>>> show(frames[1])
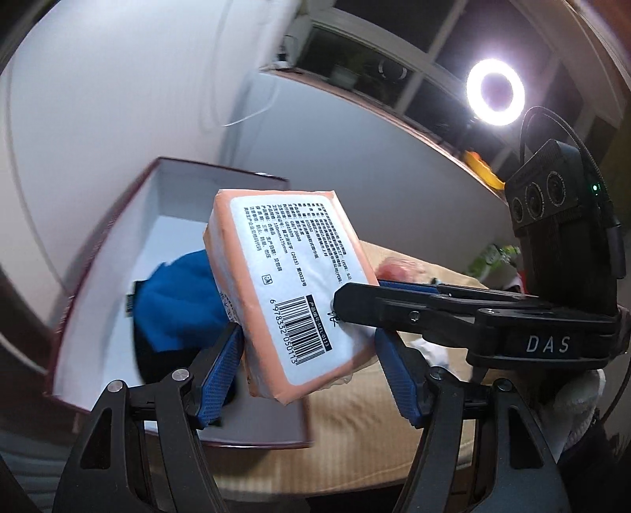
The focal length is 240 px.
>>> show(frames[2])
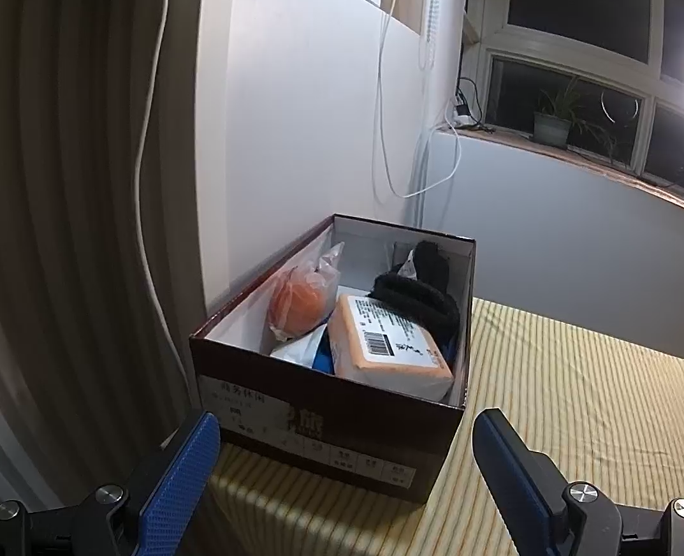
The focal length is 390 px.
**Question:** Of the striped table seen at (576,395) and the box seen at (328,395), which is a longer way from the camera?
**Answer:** It's the striped table.

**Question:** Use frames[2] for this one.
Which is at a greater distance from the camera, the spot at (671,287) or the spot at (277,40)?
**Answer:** The spot at (671,287) is deeper.

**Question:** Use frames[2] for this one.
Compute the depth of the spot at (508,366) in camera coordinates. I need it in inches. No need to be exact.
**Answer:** About 16 inches from the camera.

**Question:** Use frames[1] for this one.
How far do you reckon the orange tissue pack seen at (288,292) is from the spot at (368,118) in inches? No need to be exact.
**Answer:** roughly 26 inches

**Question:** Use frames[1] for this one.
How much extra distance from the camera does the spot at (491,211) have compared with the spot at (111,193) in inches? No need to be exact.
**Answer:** The spot at (491,211) is 24 inches farther back.

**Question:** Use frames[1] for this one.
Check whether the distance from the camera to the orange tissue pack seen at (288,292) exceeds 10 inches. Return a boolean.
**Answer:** False

